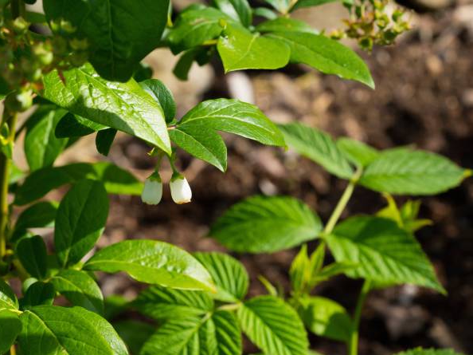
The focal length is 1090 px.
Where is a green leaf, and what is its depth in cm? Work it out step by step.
Position in the image: (153, 264)
Edge pixels: (95, 253), (210, 277)
Span in the image = √((210 - 95)² + (277 - 253)²) = 117 px
Actual span ≈ 4.4 cm
Depth = focal length · actual span / span in the image = 1090 · 4.4 / 117 = 41.0 cm
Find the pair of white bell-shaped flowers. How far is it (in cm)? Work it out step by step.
Position in the image: (175, 189)
Edge pixels: (142, 190), (191, 189)
Span in the image = √((191 - 142)² + (190 - 189)²) = 49 px
Actual span ≈ 1.8 cm
Depth = focal length · actual span / span in the image = 1090 · 1.8 / 49 = 40.0 cm
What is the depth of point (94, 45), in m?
0.330
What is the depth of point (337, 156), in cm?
58.5
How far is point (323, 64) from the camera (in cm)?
41.6
